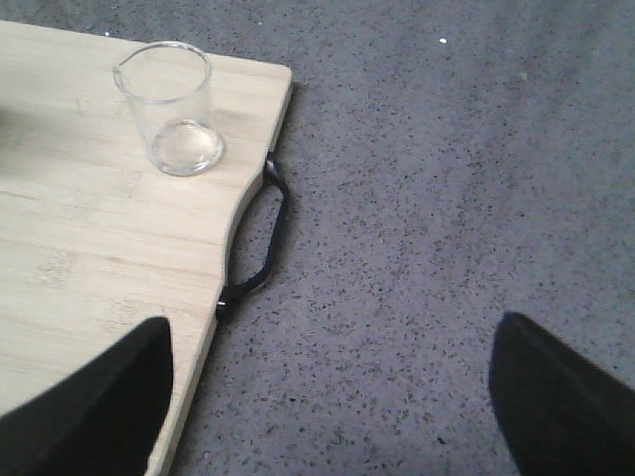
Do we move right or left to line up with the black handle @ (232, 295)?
left
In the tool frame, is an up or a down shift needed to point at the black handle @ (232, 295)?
down
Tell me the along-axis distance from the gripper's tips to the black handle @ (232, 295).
approx. 13.6 centimetres
